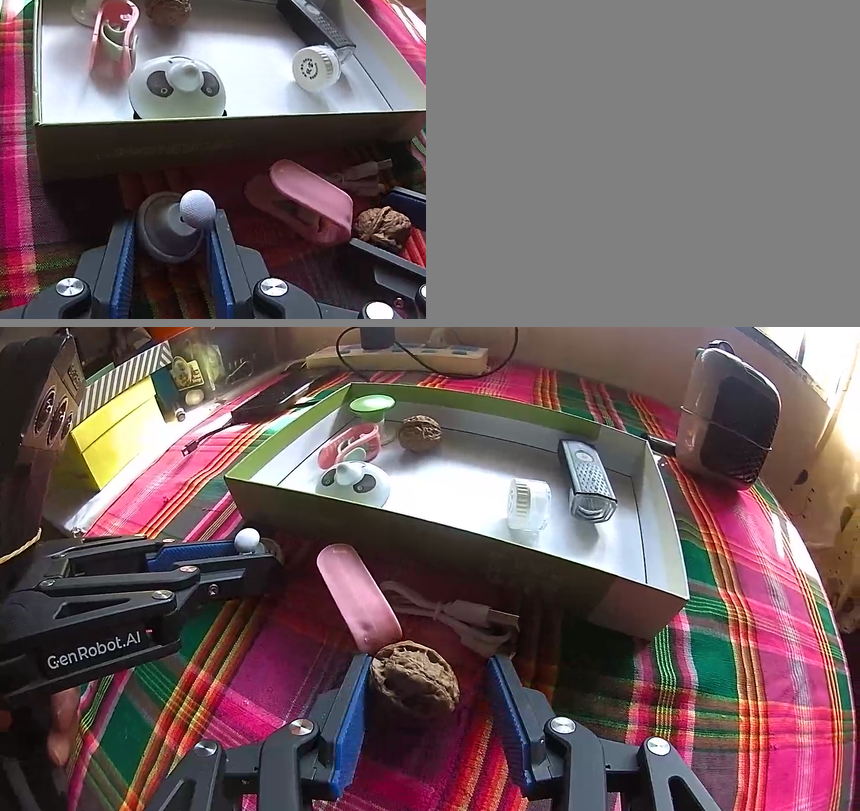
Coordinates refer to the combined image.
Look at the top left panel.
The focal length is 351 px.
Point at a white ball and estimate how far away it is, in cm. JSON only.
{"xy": [196, 206], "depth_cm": 10.4}
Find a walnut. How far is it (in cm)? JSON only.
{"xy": [167, 1], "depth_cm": 19.2}
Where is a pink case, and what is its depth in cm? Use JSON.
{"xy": [306, 200], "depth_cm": 12.5}
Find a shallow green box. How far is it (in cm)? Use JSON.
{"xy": [226, 144], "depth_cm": 13.9}
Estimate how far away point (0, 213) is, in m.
0.12
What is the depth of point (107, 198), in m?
0.13
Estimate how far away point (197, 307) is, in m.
0.12
